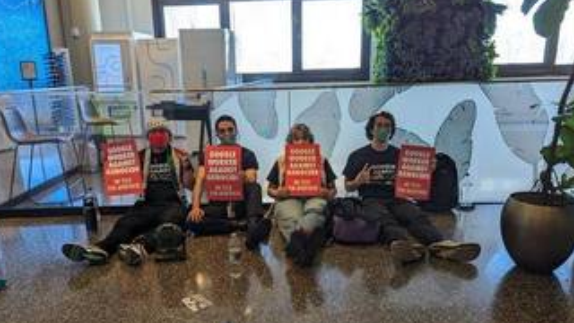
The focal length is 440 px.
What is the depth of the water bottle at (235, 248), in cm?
267.8
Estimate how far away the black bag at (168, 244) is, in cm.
275.6
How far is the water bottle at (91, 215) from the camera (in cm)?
337.7
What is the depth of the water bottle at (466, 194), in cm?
372.7
